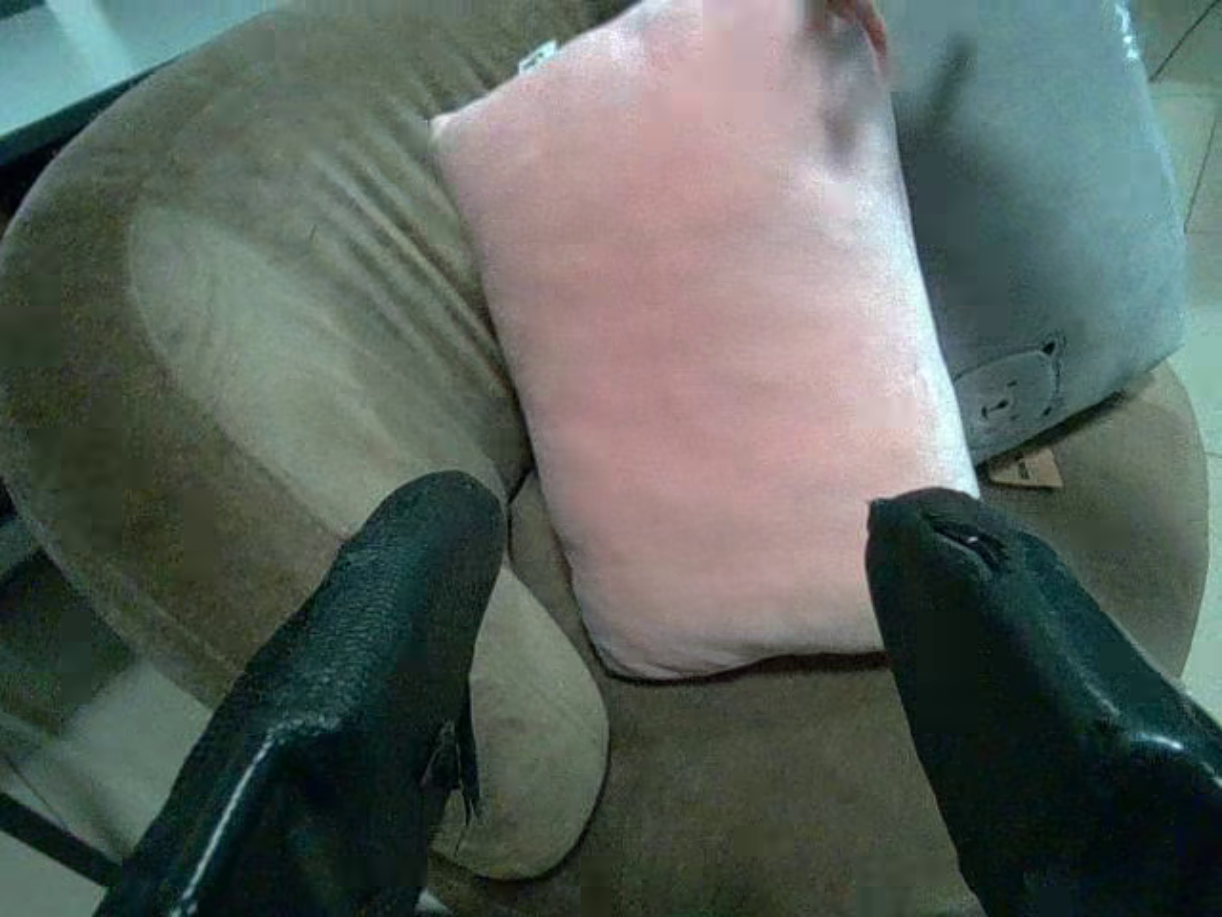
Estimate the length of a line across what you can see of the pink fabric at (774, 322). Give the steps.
Physical size ≈ 22.7 cm
Edges: (514, 378), (924, 291)
Size in the image = √((924 - 514)² + (378 - 291)²) = 419 px
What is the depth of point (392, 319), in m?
0.533
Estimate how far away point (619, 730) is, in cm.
48.2
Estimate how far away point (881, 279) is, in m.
0.380
